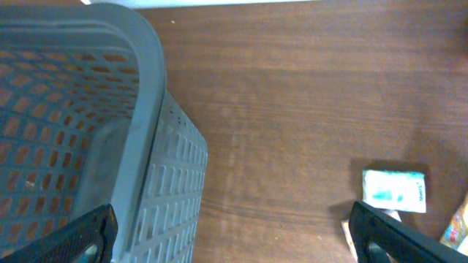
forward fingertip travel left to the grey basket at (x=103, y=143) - 31 centimeters
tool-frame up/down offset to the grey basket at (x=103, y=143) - 14 centimeters down
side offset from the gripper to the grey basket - 24 centimeters to the left
